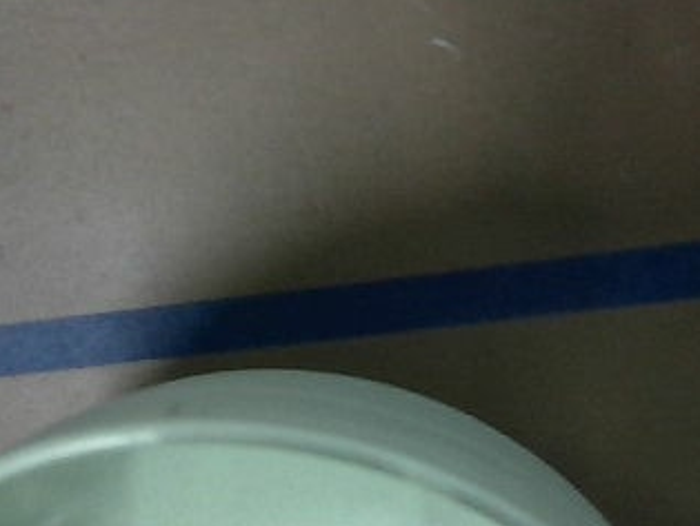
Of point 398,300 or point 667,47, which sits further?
point 398,300

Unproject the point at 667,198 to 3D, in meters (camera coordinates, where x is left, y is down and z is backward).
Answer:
(-0.051, -0.010, -0.162)

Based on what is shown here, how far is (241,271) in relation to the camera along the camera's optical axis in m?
0.181

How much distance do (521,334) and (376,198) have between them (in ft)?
0.110

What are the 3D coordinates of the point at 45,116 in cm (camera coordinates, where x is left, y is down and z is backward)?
(5.1, -2.4, -17.8)

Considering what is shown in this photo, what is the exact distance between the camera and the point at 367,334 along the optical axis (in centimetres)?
18.0

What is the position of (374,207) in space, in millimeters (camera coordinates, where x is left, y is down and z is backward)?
(-4, -9, -172)

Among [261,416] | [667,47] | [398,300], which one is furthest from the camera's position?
[398,300]

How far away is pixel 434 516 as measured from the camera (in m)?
0.183

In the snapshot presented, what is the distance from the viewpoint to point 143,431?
0.130 m

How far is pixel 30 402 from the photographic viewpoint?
0.198 m

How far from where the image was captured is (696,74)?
0.155 meters

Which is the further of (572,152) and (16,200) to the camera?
(16,200)

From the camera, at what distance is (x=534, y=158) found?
0.538ft

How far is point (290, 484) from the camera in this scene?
0.186 metres

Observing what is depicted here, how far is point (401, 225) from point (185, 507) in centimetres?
6.6

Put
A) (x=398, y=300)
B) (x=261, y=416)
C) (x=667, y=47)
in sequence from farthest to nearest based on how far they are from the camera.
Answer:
(x=398, y=300), (x=667, y=47), (x=261, y=416)

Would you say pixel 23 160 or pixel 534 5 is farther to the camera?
pixel 23 160

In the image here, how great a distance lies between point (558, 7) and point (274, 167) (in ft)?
0.173

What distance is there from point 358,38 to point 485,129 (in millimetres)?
25

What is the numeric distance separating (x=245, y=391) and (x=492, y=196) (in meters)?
0.051

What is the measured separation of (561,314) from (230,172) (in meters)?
0.060

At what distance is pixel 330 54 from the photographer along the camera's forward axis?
16.5 cm
